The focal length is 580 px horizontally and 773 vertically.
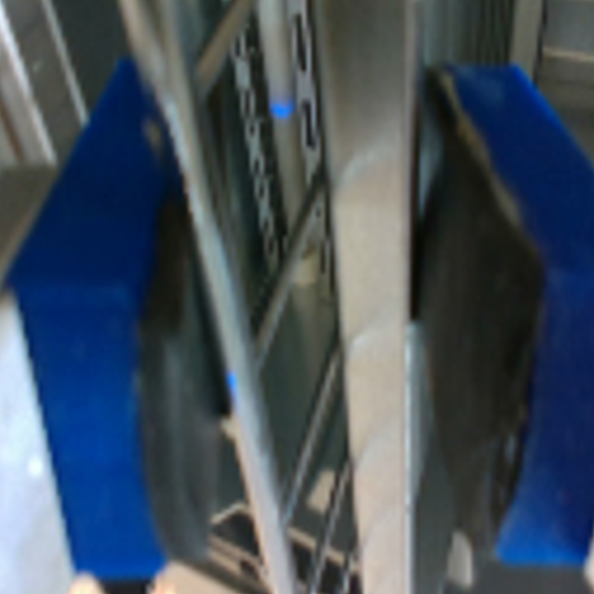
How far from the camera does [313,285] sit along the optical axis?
0.784 ft

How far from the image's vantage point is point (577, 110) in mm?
280

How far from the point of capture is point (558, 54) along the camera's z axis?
27.6 cm

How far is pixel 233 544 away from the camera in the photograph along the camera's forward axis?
0.670 feet

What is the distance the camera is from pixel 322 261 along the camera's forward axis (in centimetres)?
23.2

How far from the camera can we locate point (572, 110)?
280 mm

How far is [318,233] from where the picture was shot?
8.94 inches
